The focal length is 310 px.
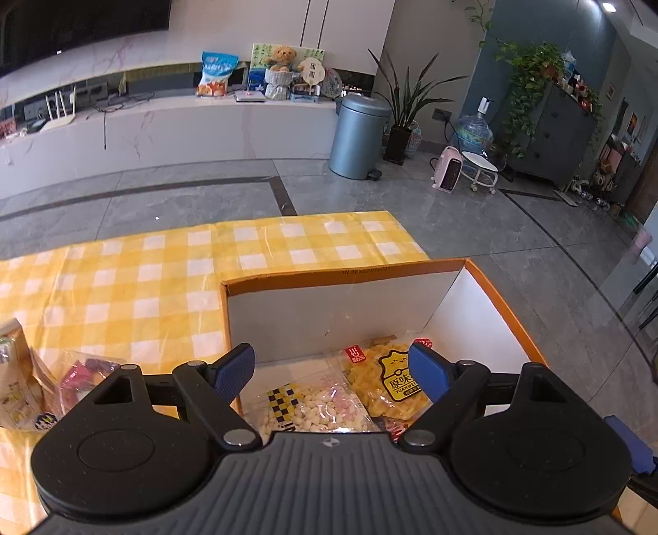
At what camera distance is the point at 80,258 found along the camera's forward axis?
0.30 m

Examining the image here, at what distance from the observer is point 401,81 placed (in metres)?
1.54

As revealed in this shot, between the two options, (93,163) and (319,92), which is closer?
(93,163)

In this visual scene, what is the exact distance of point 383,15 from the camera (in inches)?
48.18

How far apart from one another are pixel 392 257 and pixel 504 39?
2184 mm

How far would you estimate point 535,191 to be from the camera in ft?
6.87

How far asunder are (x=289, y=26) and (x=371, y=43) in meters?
0.47

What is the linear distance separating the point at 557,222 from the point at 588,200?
1730 mm

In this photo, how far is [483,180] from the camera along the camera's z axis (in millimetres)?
1698

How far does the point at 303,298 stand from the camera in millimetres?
219

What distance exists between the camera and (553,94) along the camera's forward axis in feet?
5.06

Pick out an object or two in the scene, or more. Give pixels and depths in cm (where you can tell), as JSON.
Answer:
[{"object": "clear marshmallow bag", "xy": [313, 405]}, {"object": "yellow snack bag", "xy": [389, 381], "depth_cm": 25.2}, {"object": "orange-edged cardboard box", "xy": [500, 307], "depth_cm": 22.2}]

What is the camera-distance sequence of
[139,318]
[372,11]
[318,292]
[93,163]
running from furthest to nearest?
[372,11], [93,163], [139,318], [318,292]

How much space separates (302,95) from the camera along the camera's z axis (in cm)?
135.2

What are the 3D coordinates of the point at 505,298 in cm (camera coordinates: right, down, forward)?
(64.9, 8.8, 101.4)

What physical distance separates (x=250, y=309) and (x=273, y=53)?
5.005 feet

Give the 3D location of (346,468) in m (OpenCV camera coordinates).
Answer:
(0.003, 0.038, 0.052)

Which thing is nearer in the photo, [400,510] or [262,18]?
[400,510]
